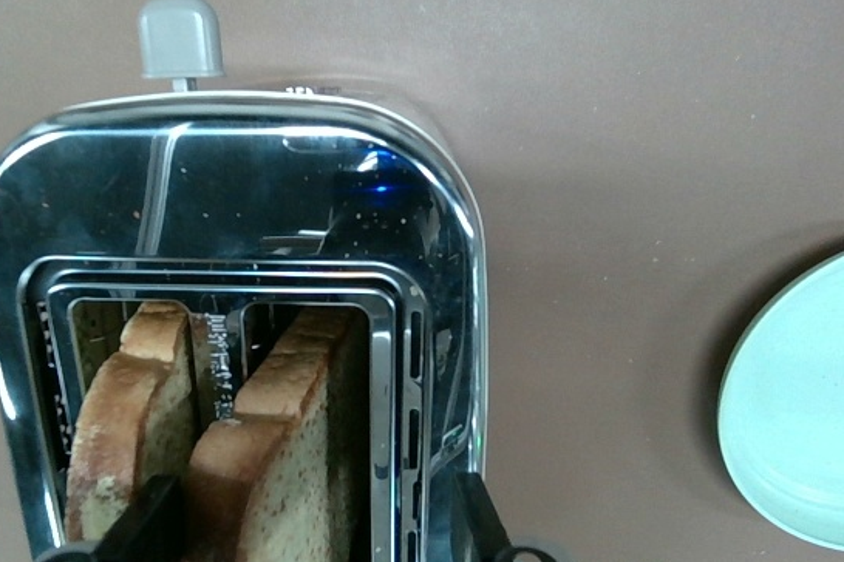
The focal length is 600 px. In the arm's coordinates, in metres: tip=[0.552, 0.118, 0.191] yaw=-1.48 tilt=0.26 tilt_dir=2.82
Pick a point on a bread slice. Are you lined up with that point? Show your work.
Bread slice: pixel (275, 485)
Going straight down, the gripper lands at: (316, 493)
Error right in the picture: about -0.008 m
Error up in the picture: about 0.015 m
Picture right, in the arm's axes = (cos(yaw), sin(yaw)) = (cos(-1.48), sin(-1.48)) = (0.091, -0.996)
Picture up, in the arm's axes = (-sin(yaw), cos(yaw)) = (0.996, 0.091)
Move = error right * picture right + error up * picture up = -0.008 * (0.091, -0.996) + 0.015 * (0.996, 0.091) = (0.014, 0.009) m
New position = tip + move = (0.552, 0.118) + (0.014, 0.009) = (0.566, 0.127) m
Length of the move = sqrt(0.014^2 + 0.009^2) = 0.017 m
Lined up (within 0.02 m)? 0.017 < 0.02, so yes
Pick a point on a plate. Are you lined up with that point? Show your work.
Plate: pixel (779, 428)
Going straight down, the gripper lands at: (316, 493)
Error right in the picture: about 0.240 m
Error up in the picture: about -0.095 m (as if seen from straight overhead; perspective puts the point's pixel above the landing spot)
Picture right, in the arm's axes = (cos(yaw), sin(yaw)) = (cos(-1.48), sin(-1.48)) = (0.091, -0.996)
Picture up, in the arm's axes = (-sin(yaw), cos(yaw)) = (0.996, 0.091)
Move = error right * picture right + error up * picture up = 0.240 * (0.091, -0.996) + (-0.095) * (0.996, 0.091) = (-0.073, -0.248) m
New position = tip + move = (0.552, 0.118) + (-0.073, -0.248) = (0.479, -0.130) m
Length of the move = sqrt((-0.073)^2 + (-0.248)^2) = 0.259 m
Lined up (within 0.02 m)? 0.259 >= 0.02, so no
